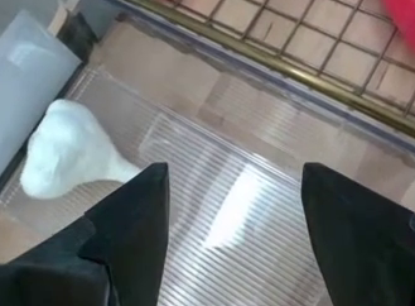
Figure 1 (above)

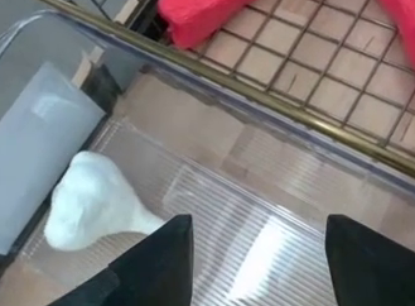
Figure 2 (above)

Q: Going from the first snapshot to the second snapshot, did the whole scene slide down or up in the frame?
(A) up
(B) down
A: (B) down
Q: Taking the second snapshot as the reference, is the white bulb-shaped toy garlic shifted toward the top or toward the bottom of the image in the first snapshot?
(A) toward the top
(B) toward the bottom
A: (A) toward the top
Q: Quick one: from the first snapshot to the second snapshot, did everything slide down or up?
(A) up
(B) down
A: (B) down
